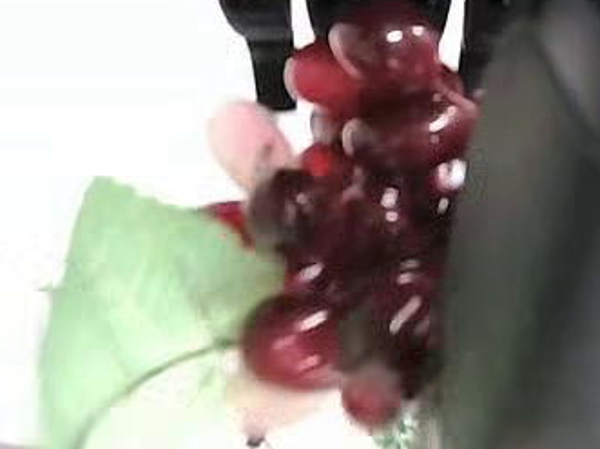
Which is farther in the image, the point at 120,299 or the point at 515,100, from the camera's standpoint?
the point at 120,299

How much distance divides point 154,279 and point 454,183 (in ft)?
0.197

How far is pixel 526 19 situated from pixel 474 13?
0.068 m

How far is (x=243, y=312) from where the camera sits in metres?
0.109

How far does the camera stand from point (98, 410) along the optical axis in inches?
3.19

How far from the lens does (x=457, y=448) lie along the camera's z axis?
0.081 meters

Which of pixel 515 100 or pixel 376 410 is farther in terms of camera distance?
pixel 376 410

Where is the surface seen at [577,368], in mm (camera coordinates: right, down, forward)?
(30, 16, 59)

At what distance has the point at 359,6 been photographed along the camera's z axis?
111mm

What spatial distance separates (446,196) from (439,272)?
19mm

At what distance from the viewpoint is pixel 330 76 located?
0.118m

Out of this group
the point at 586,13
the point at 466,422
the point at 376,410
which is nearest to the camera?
the point at 586,13

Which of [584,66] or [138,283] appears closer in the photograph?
[584,66]

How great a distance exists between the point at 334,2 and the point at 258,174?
1.60 inches

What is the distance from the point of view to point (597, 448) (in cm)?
6.5

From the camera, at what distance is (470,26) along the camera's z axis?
0.122m

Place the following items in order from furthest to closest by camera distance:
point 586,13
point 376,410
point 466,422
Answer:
point 376,410
point 466,422
point 586,13

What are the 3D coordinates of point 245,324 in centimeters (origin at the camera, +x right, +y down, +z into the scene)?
(-1.0, 1.8, 10.9)

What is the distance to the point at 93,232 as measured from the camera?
86mm

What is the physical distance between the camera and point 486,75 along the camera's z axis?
0.216 feet

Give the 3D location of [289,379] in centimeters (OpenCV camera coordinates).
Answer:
(-0.2, 2.8, 10.5)

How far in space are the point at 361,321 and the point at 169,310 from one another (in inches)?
1.45

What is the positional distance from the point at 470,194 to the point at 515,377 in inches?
0.90
